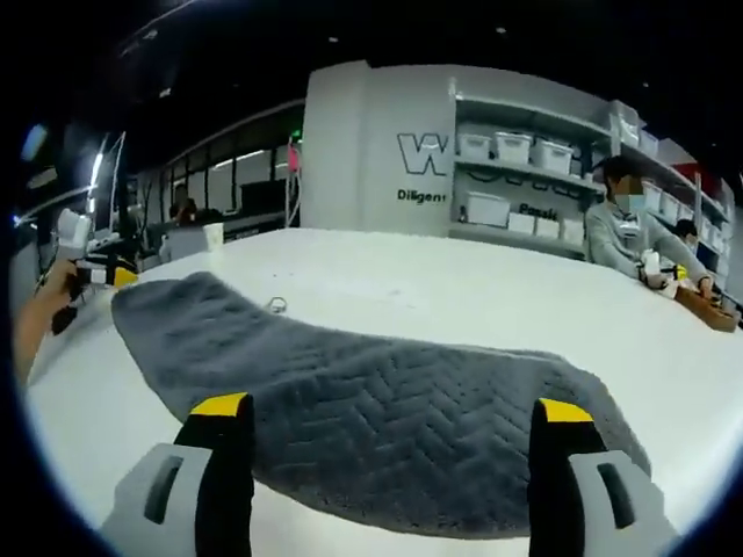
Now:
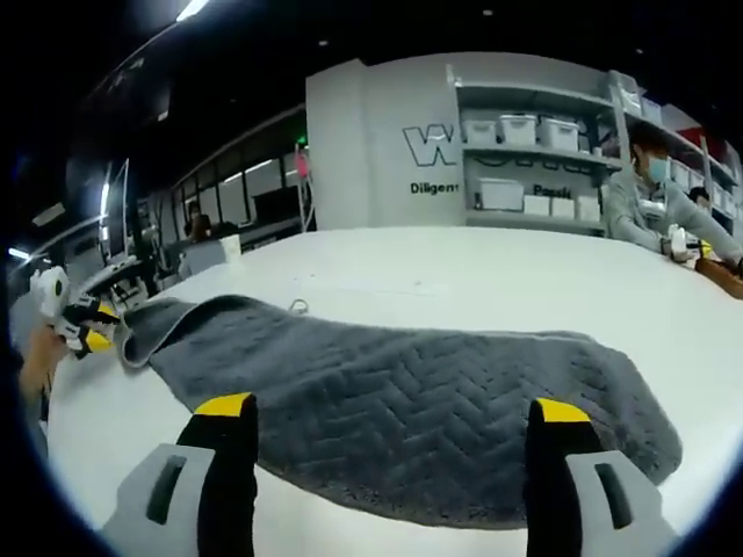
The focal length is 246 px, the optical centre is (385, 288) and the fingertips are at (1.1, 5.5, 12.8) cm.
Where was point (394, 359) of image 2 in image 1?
[369, 366]
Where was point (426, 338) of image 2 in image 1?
[402, 348]
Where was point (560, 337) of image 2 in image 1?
[534, 356]
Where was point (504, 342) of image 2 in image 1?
[479, 358]
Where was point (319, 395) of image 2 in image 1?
[292, 397]
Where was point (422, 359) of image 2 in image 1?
[396, 368]
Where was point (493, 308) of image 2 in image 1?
[469, 322]
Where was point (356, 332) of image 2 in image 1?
[334, 336]
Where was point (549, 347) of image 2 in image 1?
[523, 366]
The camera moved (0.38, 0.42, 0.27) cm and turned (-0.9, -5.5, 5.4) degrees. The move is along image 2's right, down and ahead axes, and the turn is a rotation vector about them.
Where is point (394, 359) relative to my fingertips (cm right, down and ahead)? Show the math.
In image 1: (369, 366)
Lens distortion: small
With the camera's turn undone = (369, 366) rotated by (0.9, 5.5, -5.4) degrees = (400, 362)
Disparity in x = 400 - 394 = 6 px, too small to triangulate
Estimated depth: about 18.9 cm
Right of the camera = (x - centre x) * depth / focal length = (394 - 385) * 18.9 / 246 = 0.7 cm
Down from the camera = (y - centre y) * depth / focal length = (359 - 288) * 18.9 / 246 = 5.5 cm
From the fingertips = (right, down, depth) - fingertips = (0.7, 5.5, 18.9) - (1.1, 5.5, 12.8) = (-0.4, 0.0, 6.1) cm
Between the fingers? no
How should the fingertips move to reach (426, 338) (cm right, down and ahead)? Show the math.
In image 1: (402, 348)
Lens distortion: small
With the camera's turn undone = (402, 348) rotated by (0.9, 5.5, -5.4) degrees = (431, 342)
Disparity in x = 431 - 426 = 5 px, too small to triangulate
Estimated depth: about 21.1 cm
Right of the camera = (x - centre x) * depth / focal length = (426 - 385) * 21.1 / 246 = 3.5 cm
Down from the camera = (y - centre y) * depth / focal length = (338 - 288) * 21.1 / 246 = 4.3 cm
From the fingertips = (right, down, depth) - fingertips = (3.5, 4.3, 21.1) - (1.1, 5.5, 12.8) = (2.4, -1.2, 8.3) cm
Between the fingers? no
